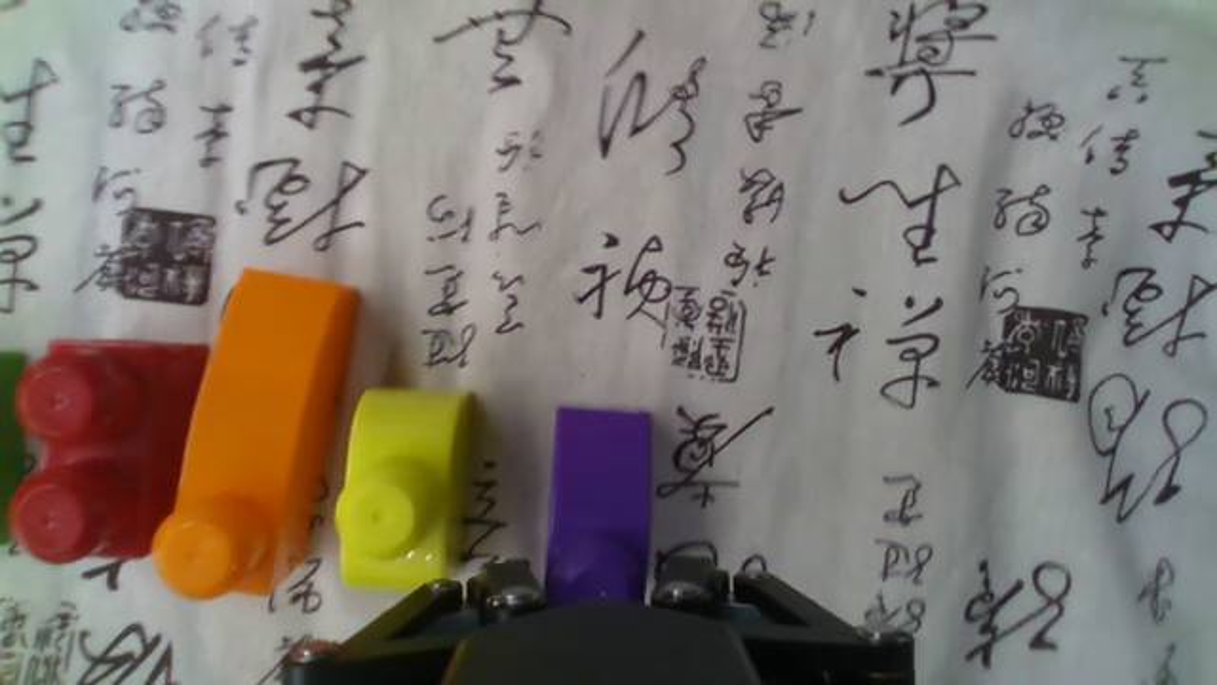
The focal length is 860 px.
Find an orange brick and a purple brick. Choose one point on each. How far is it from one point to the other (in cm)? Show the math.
Orange brick: at (231, 545), depth ~ 23.2 cm
Purple brick: at (598, 550), depth ~ 24.3 cm
Gap across the image ~ 9.9 cm
Depth gap = 24.3 - 23.2 = 1.1 cm
Total distance = sqrt(gap across the image**2 + depth gap**2) = sqrt(9.9**2 + 1.1**2) = 10.0 cm
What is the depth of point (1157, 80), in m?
0.30
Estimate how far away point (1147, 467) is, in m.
0.30
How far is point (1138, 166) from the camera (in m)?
0.30
